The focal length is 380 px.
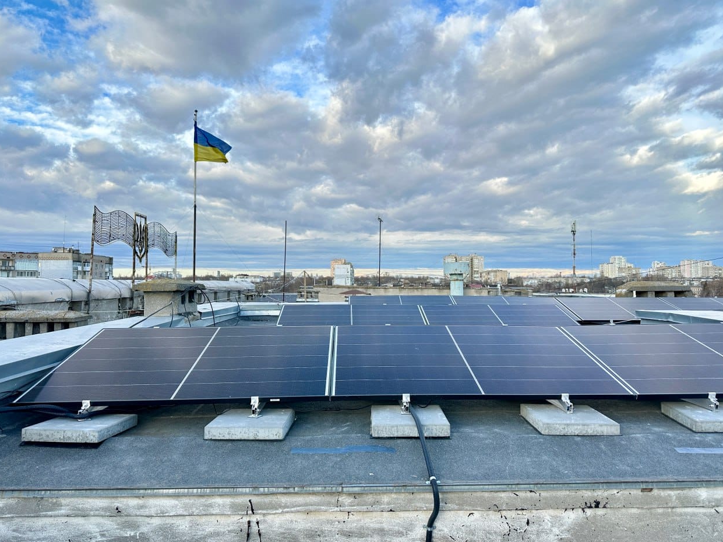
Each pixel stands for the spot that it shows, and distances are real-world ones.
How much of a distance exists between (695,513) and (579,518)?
139cm

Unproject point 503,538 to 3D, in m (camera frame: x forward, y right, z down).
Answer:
(4.23, 1.59, 3.01)

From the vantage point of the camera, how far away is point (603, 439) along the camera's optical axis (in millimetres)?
5482

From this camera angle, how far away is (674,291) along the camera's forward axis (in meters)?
19.1

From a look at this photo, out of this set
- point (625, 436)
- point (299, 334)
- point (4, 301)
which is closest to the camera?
point (625, 436)

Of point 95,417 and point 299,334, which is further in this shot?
point 299,334

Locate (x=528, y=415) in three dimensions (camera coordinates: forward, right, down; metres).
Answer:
(6.02, 2.67, 2.31)

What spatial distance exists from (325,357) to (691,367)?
21.0ft

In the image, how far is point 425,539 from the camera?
4212 mm

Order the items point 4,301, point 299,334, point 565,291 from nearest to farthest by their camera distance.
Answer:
point 299,334
point 4,301
point 565,291

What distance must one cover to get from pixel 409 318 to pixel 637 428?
8.74 meters

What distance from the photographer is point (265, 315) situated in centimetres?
1582

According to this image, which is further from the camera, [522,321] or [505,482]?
[522,321]

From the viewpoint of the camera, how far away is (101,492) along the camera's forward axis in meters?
4.26

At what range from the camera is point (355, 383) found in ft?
19.5

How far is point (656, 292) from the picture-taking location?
1903cm

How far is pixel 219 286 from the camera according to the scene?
42711mm

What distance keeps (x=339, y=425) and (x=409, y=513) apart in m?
1.91

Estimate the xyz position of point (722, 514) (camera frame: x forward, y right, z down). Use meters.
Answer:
(4.39, 4.19, 2.84)

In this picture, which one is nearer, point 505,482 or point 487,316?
point 505,482

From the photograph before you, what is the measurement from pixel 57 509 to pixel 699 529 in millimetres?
7345

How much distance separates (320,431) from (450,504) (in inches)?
87.0

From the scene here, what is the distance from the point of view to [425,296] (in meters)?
21.5
